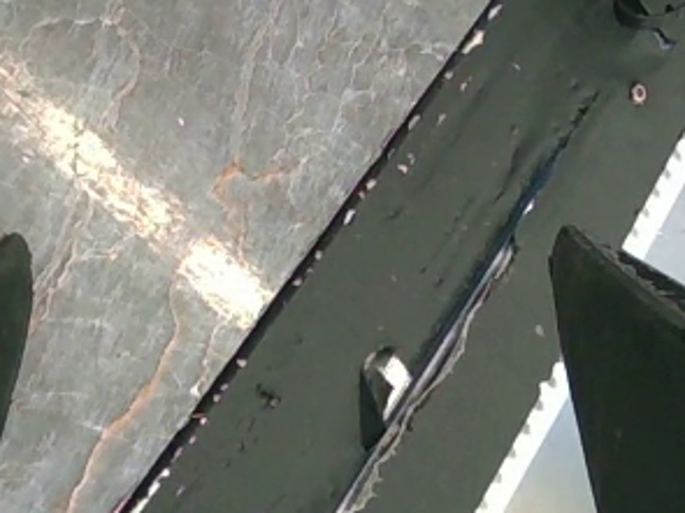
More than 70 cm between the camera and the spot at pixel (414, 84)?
No.
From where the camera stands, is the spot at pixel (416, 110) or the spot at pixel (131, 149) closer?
The spot at pixel (131, 149).
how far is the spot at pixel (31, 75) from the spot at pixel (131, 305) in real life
Approximately 7.5 cm.
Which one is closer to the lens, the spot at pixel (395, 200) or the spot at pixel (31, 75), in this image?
The spot at pixel (31, 75).
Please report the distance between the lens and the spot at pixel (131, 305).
Approximately 27.7 cm.
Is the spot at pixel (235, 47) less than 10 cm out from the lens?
No.
